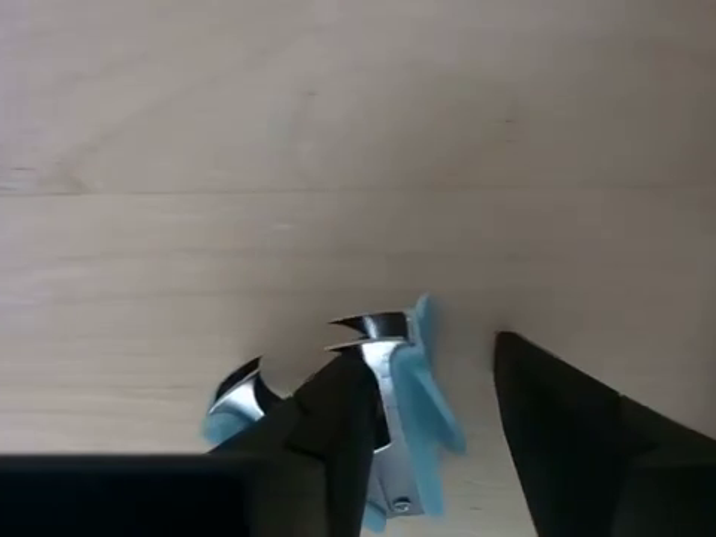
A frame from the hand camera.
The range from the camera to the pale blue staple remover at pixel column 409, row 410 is 105 millimetres.
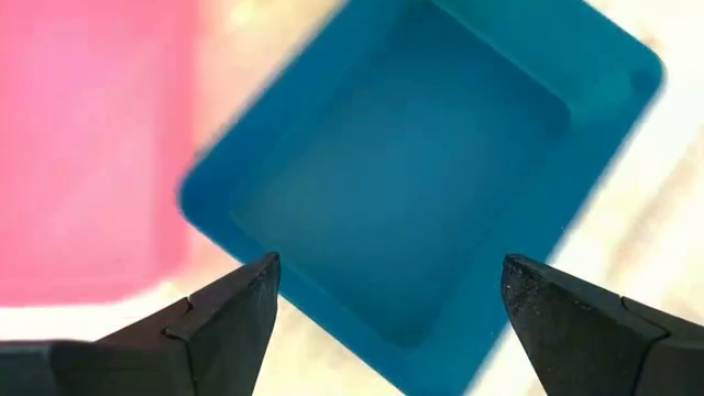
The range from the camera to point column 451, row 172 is 268 millimetres.
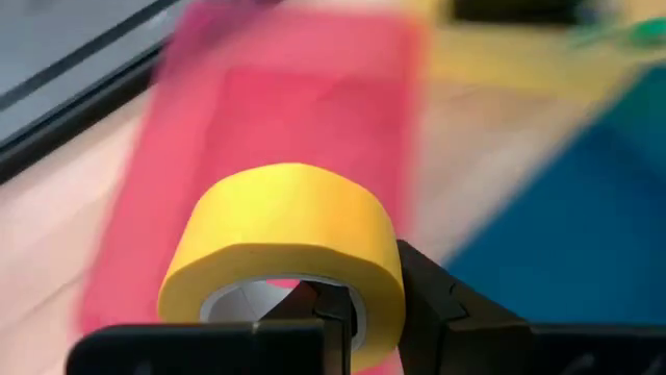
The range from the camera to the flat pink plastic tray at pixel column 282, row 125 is 297 millimetres.
